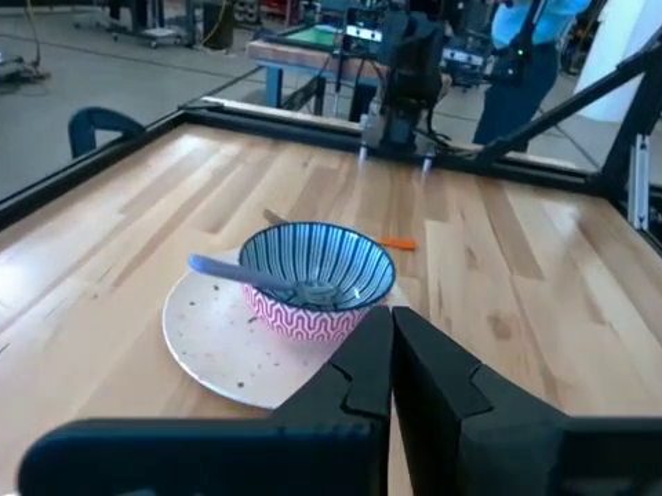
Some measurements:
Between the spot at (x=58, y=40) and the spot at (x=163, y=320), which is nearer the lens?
the spot at (x=163, y=320)
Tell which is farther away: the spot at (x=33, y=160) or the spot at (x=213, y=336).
the spot at (x=33, y=160)
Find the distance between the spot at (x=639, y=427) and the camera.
about 33 mm
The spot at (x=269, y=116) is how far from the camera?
about 809 mm
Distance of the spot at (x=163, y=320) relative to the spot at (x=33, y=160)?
about 2968 mm
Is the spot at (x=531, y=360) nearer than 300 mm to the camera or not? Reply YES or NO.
NO
